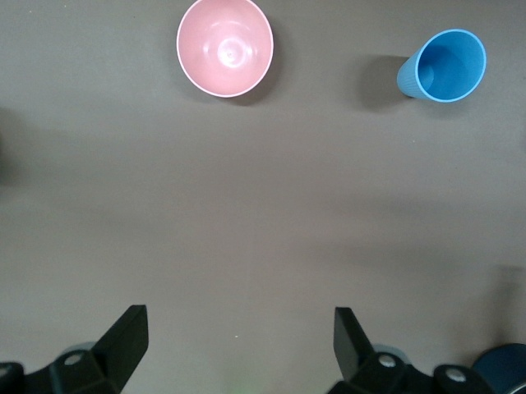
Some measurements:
How far forward along the gripper's axis does the bowl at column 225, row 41 sit relative to the gripper's fingertips?
35cm.

I'm aiming for the bowl: left or right from here?
Left.

Based on the wrist camera, what up or down move of the end effector aligns it with the bowl?
26cm up.

